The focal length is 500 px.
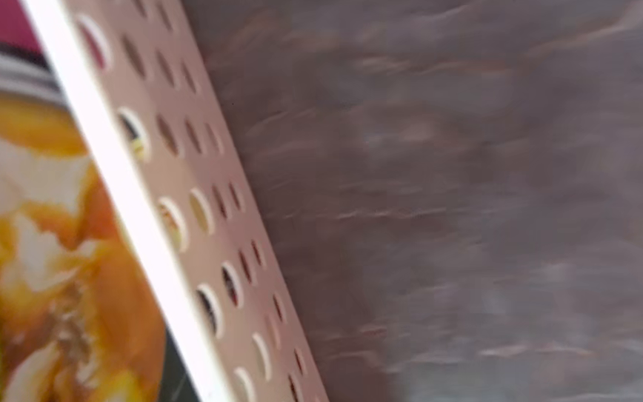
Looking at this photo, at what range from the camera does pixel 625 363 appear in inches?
5.56

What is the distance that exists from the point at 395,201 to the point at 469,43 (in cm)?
4.4

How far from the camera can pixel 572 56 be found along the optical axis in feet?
0.436

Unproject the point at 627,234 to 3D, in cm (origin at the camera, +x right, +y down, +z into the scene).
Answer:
(8.2, 0.9, 13.7)

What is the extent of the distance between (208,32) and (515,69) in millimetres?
86

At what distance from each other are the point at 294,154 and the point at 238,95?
0.023 meters

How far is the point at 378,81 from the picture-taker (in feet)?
0.462

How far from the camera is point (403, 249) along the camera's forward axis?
0.146 m

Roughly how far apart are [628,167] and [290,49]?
96 millimetres

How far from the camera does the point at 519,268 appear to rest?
5.58 inches

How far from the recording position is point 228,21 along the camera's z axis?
14.4 cm

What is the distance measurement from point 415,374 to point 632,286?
6.4cm

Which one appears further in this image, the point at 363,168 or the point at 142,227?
the point at 363,168

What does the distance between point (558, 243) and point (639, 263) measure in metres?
0.021

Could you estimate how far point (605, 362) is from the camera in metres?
0.142

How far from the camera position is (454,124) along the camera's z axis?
139 millimetres

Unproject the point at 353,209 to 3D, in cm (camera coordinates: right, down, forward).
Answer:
(0.9, 0.3, 14.7)

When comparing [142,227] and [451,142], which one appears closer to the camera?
[142,227]

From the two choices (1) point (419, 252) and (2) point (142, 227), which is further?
(1) point (419, 252)

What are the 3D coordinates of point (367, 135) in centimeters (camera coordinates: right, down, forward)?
(1.3, -1.7, 14.3)

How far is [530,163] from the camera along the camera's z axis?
0.138 m
